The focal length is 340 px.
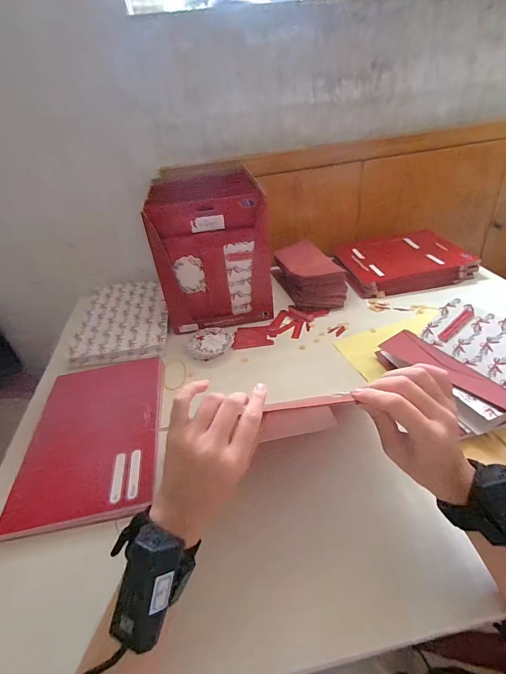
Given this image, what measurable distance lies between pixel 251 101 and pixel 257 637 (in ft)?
2.80

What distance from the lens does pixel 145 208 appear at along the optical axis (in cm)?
53.8

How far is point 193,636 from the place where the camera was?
0.950 ft

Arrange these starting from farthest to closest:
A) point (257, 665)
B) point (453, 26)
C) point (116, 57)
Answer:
point (453, 26), point (116, 57), point (257, 665)

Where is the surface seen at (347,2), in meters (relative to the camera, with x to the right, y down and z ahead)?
(0.177, -0.627, 0.635)

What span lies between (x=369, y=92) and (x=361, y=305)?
0.47 meters

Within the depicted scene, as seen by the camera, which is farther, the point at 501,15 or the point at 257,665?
the point at 501,15

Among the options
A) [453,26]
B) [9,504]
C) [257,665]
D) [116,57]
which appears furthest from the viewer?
[453,26]

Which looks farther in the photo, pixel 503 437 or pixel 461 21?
pixel 461 21

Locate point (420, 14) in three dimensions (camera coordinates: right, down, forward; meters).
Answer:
(0.327, -0.632, 0.663)

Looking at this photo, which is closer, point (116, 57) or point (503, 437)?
point (503, 437)

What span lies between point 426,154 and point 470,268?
1.041 ft

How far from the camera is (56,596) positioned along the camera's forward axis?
1.463 feet

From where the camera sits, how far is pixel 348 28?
0.66 metres

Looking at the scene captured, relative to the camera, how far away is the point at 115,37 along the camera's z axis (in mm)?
612

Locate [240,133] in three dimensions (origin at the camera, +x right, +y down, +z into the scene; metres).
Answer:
(-0.027, -0.434, 0.723)

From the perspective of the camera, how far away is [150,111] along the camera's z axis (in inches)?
26.95

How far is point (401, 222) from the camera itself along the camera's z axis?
0.91 meters

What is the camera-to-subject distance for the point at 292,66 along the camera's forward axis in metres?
0.68

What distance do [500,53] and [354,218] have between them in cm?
44.2

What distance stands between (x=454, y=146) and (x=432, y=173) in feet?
0.23

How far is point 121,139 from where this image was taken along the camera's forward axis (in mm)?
698

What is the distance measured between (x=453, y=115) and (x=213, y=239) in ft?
2.20
